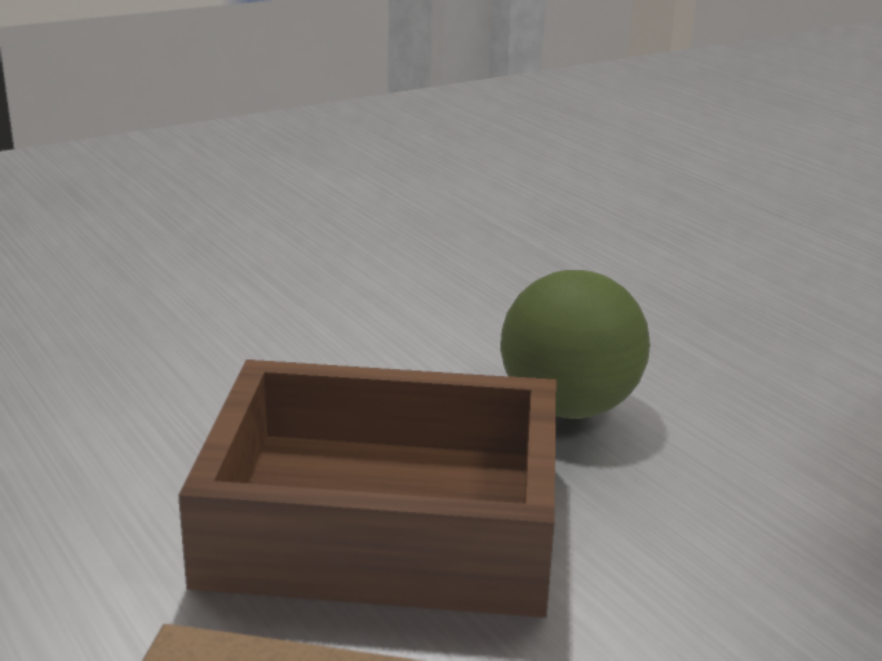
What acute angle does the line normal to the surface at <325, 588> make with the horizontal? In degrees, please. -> 0
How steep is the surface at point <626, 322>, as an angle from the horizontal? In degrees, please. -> 52
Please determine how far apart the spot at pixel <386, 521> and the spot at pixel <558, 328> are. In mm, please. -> 82
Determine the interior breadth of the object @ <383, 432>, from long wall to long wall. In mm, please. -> 48
